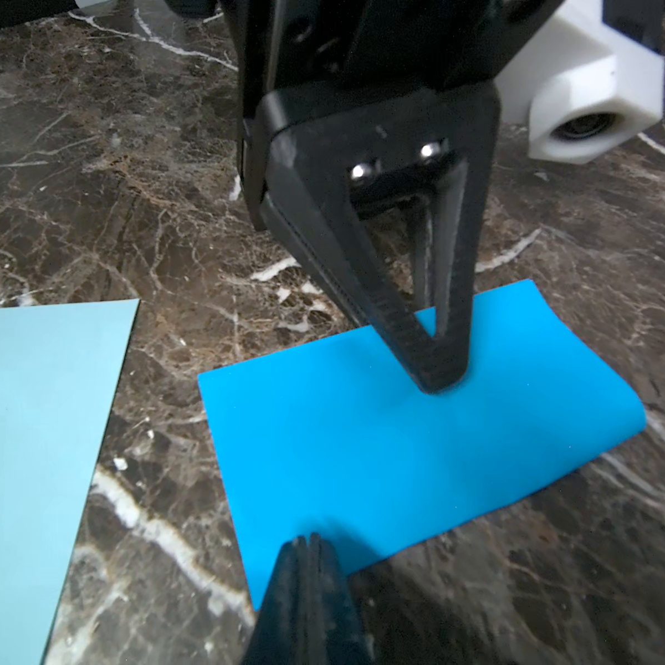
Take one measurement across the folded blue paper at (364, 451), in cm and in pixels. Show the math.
Actual span ~ 12.3 cm
Endpoints: (226, 492), (621, 378)
Apparent span = sqrt((621 - 226)**2 + (492 - 378)**2) = 411 px
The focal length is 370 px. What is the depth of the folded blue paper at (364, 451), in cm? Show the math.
Distance from the camera = focal length * actual span / apparent span = 370 * 12.3 / 411 = 11.1 cm
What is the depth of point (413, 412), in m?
0.11
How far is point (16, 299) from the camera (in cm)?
16.1
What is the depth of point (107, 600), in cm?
9.9
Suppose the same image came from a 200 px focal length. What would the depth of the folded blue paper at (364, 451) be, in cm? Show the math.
Distance from the camera = focal length * actual span / apparent span = 200 * 12.3 / 411 = 6.0 cm
